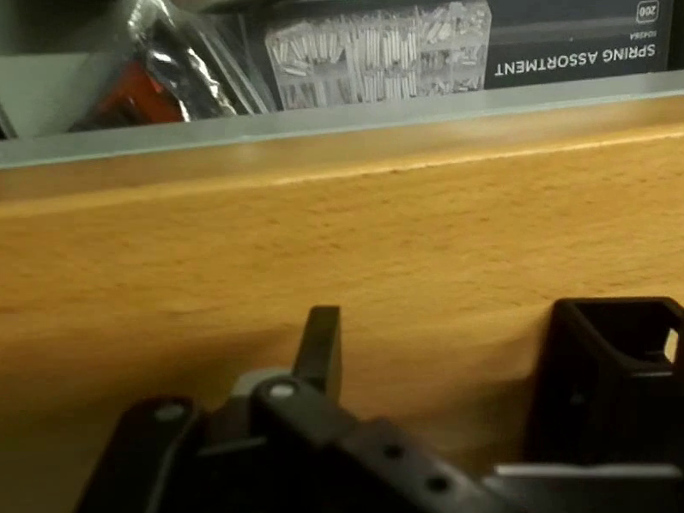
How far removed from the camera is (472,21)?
0.28 metres

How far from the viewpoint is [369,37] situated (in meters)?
0.28

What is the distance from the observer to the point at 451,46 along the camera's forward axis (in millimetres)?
288

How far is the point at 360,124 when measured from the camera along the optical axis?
0.22m

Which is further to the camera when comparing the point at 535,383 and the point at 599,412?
the point at 535,383

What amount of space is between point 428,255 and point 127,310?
9.3 cm

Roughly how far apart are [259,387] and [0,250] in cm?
10.4

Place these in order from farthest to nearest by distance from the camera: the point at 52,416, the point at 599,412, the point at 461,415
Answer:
the point at 461,415 → the point at 52,416 → the point at 599,412

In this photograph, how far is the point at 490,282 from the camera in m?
0.20

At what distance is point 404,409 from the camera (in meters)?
0.22

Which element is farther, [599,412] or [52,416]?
[52,416]

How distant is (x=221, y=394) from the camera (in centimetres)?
21.1

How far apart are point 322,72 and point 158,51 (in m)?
0.07

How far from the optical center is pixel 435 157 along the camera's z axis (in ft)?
0.61

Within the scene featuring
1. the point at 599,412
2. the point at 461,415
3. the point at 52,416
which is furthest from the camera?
the point at 461,415

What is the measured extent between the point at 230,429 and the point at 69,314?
0.10 metres

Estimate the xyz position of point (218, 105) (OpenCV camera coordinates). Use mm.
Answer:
(-53, -66, 278)

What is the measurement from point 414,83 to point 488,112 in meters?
0.08

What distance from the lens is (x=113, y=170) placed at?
0.20 meters

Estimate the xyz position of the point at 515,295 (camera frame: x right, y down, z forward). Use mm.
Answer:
(59, 13, 209)

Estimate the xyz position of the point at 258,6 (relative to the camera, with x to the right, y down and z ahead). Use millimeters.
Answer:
(-34, -103, 260)

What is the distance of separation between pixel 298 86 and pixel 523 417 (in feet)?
0.57

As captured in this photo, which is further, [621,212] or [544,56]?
[544,56]
